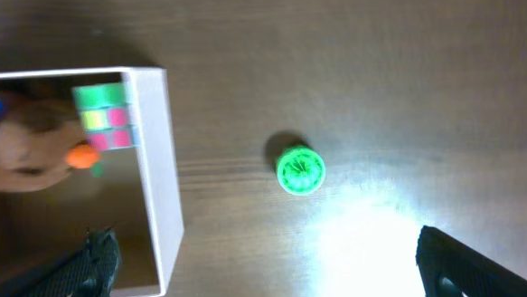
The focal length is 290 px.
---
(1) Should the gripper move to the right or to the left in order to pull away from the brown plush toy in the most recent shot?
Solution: right
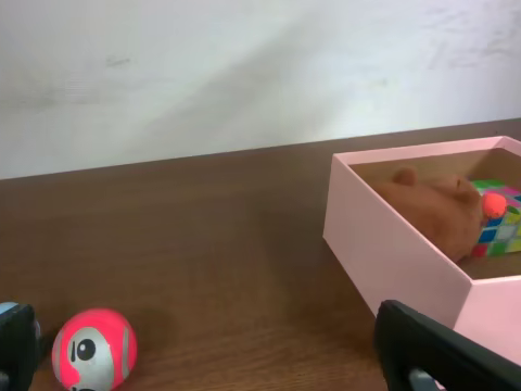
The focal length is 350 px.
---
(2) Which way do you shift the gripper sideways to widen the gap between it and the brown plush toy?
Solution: left
